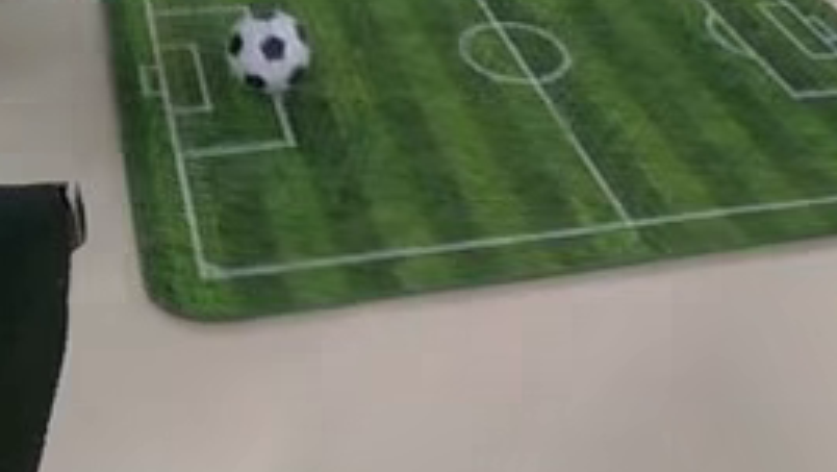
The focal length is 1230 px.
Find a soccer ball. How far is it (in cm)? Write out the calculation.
Location: (267, 42)
Endpoints: (238, 20), (298, 79)
Span in pixels = √((298 − 238)² + (79 − 20)²) = 84 px
Actual span ≈ 2.3 cm
Depth = focal length × actual span ÷ span in pixels = 1230 × 2.3 ÷ 84 = 33.7 cm
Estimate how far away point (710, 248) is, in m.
0.296
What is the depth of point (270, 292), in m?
0.270
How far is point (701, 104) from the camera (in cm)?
35.2
